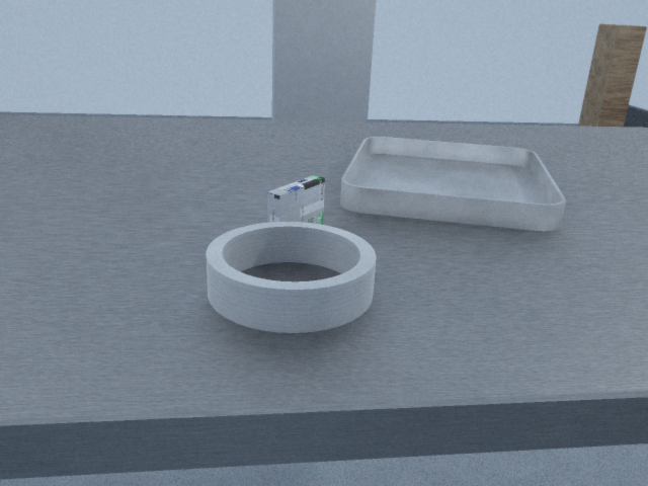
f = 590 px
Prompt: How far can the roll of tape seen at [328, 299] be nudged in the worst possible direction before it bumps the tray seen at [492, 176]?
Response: 98 millimetres.

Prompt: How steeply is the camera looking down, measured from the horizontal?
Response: 22°.

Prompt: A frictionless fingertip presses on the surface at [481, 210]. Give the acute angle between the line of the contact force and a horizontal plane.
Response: 0°.

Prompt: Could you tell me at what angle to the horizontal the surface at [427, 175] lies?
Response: 0°.

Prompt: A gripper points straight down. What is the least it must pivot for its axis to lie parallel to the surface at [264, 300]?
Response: 0°.

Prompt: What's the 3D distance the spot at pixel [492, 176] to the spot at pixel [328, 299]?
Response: 332 millimetres.

